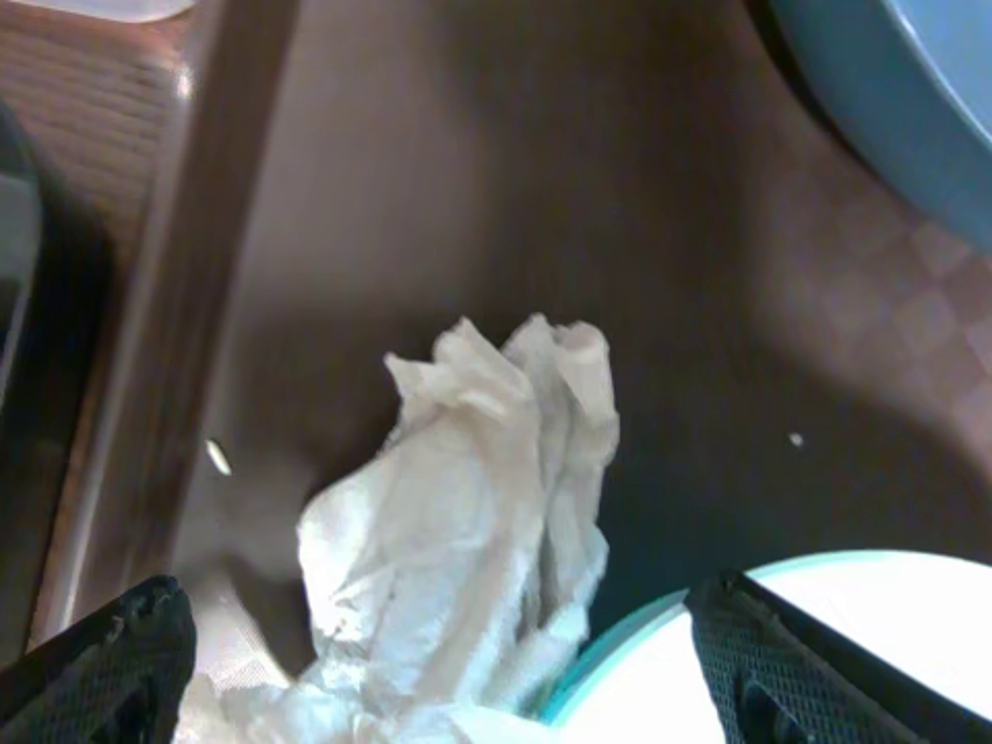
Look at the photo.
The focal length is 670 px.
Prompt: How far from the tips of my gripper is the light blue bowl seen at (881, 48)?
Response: about 10.7 cm

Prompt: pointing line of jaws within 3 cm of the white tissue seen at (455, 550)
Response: yes

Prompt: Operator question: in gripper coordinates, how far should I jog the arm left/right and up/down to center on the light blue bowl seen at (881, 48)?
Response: 6.8 cm to the right and 7.2 cm up

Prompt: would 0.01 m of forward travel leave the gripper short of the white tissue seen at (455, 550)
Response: yes

